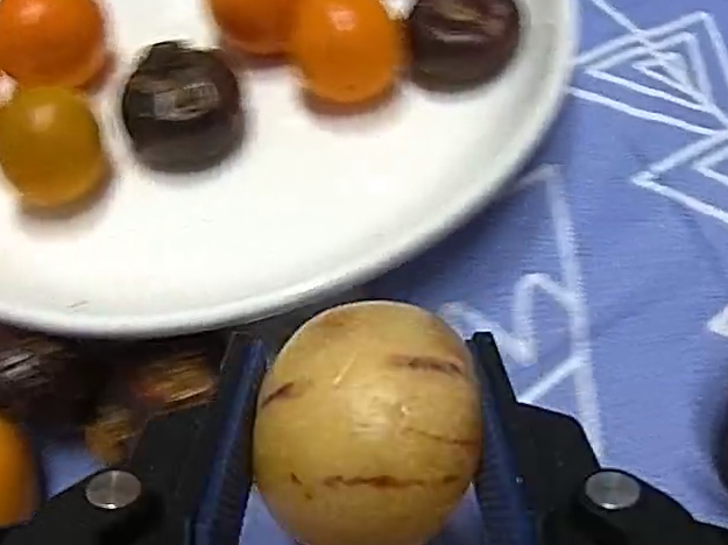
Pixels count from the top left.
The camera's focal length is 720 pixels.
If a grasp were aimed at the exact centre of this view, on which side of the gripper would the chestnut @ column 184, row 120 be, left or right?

Left.

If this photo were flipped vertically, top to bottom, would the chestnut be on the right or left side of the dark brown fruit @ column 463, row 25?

Left.

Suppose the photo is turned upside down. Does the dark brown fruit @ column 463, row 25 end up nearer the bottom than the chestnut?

Yes.

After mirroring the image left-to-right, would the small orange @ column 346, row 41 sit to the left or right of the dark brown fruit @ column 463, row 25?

Right.

